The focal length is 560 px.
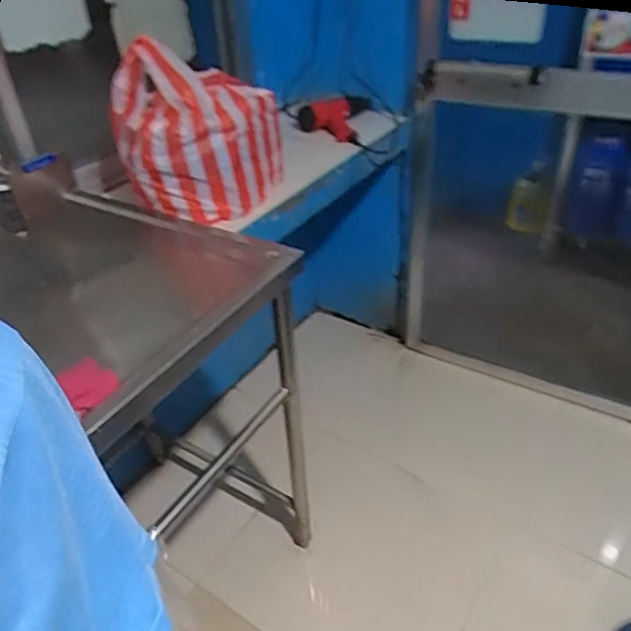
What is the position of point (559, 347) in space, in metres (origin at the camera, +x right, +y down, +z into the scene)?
(0.787, 0.102, 1.818)

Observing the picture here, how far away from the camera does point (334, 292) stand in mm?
2041

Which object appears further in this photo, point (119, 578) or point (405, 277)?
point (405, 277)

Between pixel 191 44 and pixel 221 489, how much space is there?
1245 mm

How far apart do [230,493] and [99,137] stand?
999 millimetres

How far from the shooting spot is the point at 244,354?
160.5 cm

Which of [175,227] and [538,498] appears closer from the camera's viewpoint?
[175,227]

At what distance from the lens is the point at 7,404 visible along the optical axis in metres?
0.22

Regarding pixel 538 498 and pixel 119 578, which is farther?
pixel 538 498

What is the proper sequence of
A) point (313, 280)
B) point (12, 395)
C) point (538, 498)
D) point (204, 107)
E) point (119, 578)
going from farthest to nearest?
point (313, 280)
point (538, 498)
point (204, 107)
point (119, 578)
point (12, 395)

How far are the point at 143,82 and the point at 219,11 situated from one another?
78.8cm

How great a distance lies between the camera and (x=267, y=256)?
0.94 metres

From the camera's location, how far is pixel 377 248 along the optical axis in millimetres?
1817

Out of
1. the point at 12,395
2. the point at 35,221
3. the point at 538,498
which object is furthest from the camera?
the point at 538,498

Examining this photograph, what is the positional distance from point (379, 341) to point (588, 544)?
2.979ft

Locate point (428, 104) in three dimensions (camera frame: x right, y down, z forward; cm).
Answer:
(26.1, -48.6, 129.6)

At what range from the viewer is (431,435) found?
2.02m

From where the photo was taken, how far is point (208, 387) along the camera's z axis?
1652mm

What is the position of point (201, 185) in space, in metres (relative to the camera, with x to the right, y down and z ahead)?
(-0.218, -0.248, 1.069)

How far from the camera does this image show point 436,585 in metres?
1.53

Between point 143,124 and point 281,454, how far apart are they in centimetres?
80.9

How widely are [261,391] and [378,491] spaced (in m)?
0.46

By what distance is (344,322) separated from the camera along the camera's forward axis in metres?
2.08
